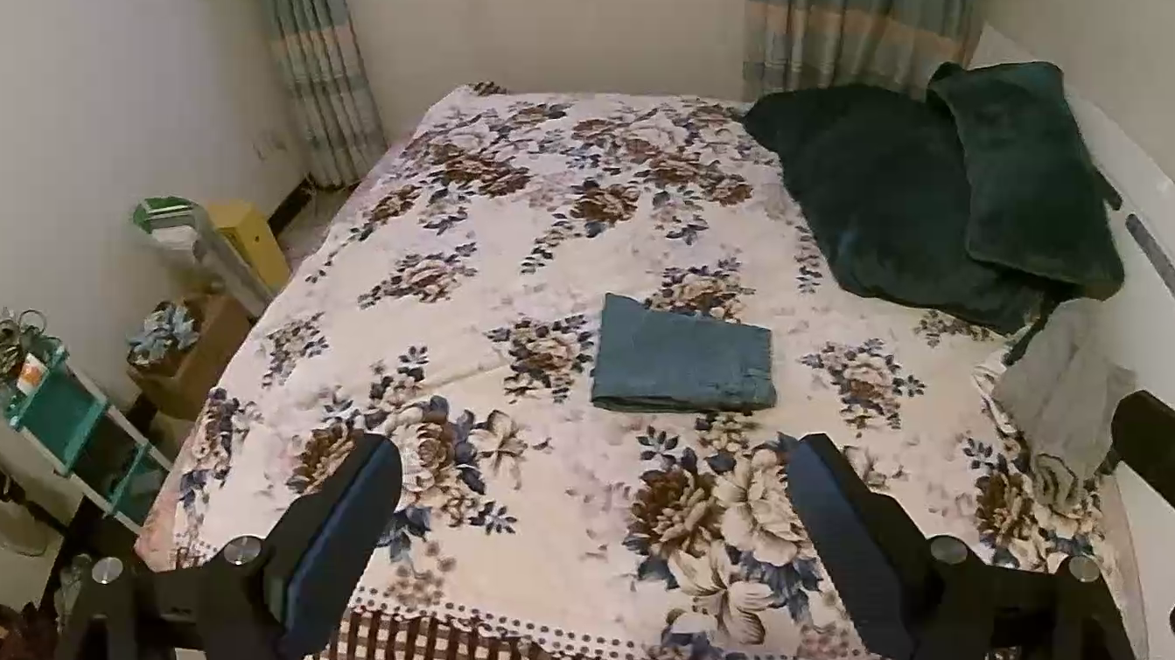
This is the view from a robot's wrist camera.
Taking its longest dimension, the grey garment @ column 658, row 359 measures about 0.329 m.
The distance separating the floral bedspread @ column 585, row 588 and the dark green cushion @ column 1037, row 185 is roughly 1.242 m.
